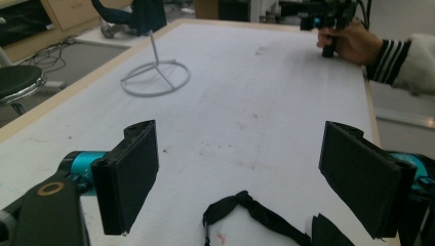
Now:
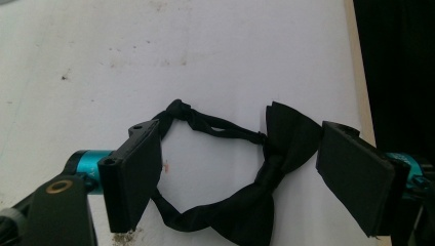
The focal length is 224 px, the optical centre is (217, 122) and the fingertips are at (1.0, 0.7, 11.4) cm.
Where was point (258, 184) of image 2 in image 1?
out of view
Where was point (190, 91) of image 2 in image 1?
[254, 189]
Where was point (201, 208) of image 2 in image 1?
out of view
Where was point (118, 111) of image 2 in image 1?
[196, 185]
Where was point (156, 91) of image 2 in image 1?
[228, 180]
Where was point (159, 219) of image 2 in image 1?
out of view
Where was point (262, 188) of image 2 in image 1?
out of view
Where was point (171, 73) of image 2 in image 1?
[242, 171]
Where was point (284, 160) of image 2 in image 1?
out of view
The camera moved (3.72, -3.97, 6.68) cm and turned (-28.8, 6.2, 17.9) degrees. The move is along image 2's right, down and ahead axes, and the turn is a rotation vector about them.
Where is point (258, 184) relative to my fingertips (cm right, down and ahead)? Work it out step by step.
Match in image 1: out of view, so can't triangulate
Estimated depth ~ 15.0 cm
Right of the camera = (x - centre x) * depth / focal length = (258 - 217) * 15.0 / 224 = 2.7 cm
Down from the camera = (y - centre y) * depth / focal length = (184 - 122) * 15.0 / 224 = 4.2 cm
From the fingertips = (right, down, depth) - fingertips = (2.7, 4.2, 15.0) - (1.0, 0.7, 11.4) = (1.7, 3.5, 3.6) cm
If I closed now, would that point be between the fingertips? no
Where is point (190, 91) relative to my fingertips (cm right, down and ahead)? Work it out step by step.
Match in image 1: (254, 189)
Lens distortion: small
With the camera's turn undone = (254, 189) rotated by (28.8, -6.2, -17.9) degrees = (230, 65)
Parallax in x = 230 - 190 = 40 px
Pixels from centre = 230 - 217 = 13 px
Depth = (focal length * move right - pixels from centre * move ahead) / parallax = (224 * 3.72 - 13 * 6.68) / 40 = (833.28 - 86.84) / 40 = 746.44 / 40 = 18.7 cm
Right of the camera = (x - centre x) * depth / focal length = (190 - 217) * 18.7 / 224 = -2.3 cm
Down from the camera = (y - centre y) * depth / focal length = (91 - 122) * 18.7 / 224 = -2.6 cm
From the fingertips = (right, down, depth) - fingertips = (-2.3, -2.6, 18.7) - (1.0, 0.7, 11.4) = (-3.3, -3.3, 7.3) cm
If I closed now, would that point be between the fingertips? no
